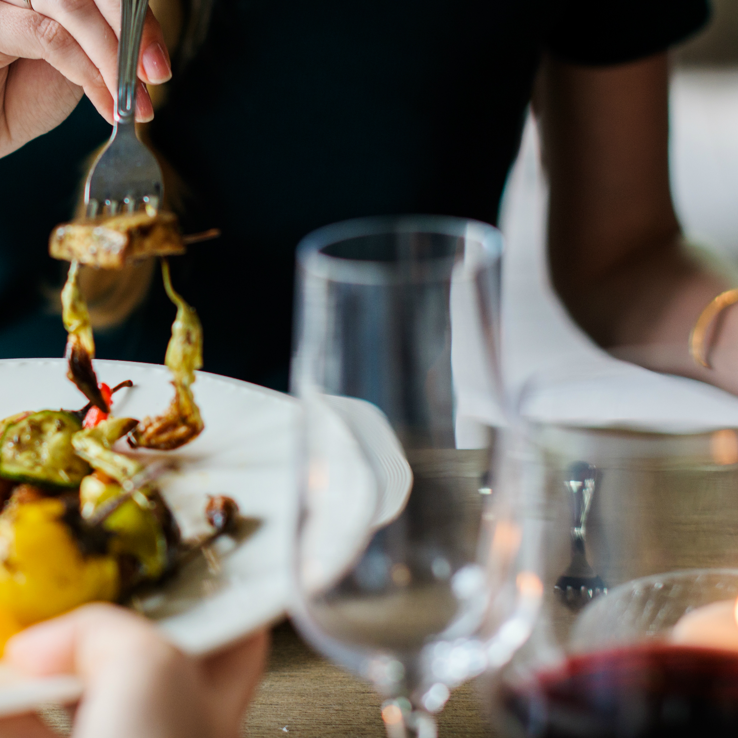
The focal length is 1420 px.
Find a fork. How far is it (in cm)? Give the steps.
Pixel: (579, 565)
Edges: (578, 610), (582, 461)
Size in the image = sqrt((582 - 578)^2 + (610 - 461)^2) = 149 px
Actual size: about 4.7 cm
Depth = focal length * actual size / size in the image = 1420 * 4.7 / 149 = 44.8 cm
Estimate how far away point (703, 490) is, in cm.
42.2
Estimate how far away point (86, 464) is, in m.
0.61
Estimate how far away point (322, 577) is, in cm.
43.6
